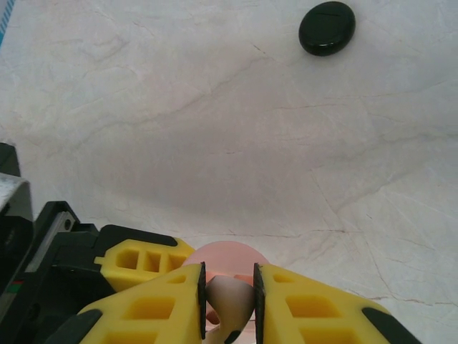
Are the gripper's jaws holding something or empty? Holding something
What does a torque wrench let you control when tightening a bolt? It lets you control how much turning force is applied to the bolt.
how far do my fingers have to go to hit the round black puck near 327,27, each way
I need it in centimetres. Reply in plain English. 9 cm to the right, 8 cm up and 21 cm forward.
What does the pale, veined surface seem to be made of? Marble or marble-look material
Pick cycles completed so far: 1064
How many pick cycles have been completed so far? 1064 pick cycles
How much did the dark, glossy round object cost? The photo can't tell us what the dark round object cost.
